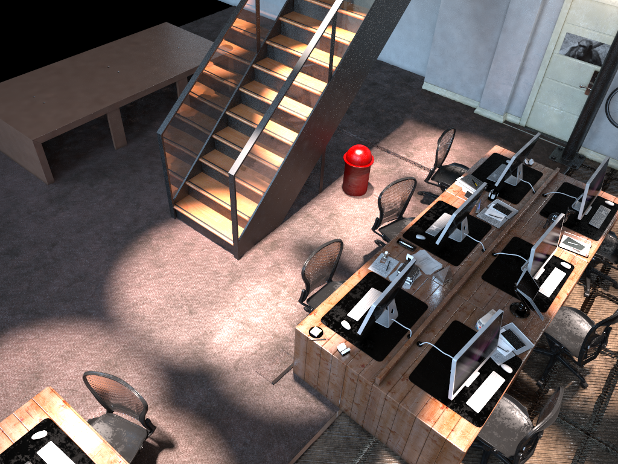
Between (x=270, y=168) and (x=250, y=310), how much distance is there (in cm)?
163

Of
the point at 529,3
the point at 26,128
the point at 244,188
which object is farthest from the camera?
the point at 529,3

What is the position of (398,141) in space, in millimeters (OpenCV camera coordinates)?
(1416, -1435, 8514)

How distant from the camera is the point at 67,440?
4.01 m

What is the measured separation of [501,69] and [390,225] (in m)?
3.99

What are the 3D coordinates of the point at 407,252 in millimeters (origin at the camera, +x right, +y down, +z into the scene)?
(1042, 220, 5651)

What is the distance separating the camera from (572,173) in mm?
8128

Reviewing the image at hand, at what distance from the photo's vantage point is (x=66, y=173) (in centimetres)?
751

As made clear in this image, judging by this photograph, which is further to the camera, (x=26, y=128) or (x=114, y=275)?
(x=26, y=128)

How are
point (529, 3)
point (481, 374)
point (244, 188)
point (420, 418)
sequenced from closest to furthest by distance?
point (420, 418) → point (481, 374) → point (244, 188) → point (529, 3)

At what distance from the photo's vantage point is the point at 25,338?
5506 mm

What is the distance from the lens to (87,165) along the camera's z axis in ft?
25.2

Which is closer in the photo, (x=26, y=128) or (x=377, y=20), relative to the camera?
(x=377, y=20)

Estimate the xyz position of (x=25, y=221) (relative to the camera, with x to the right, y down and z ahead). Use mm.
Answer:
(-3580, -133, 6762)

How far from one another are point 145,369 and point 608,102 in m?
7.16

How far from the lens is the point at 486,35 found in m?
8.66

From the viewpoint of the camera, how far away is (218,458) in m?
4.71

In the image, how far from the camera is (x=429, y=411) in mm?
4336

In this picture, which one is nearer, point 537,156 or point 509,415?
point 509,415

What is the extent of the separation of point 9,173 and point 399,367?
19.8ft

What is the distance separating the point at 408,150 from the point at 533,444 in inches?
194

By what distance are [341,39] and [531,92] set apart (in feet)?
13.5

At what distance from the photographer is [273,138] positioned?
5920 mm
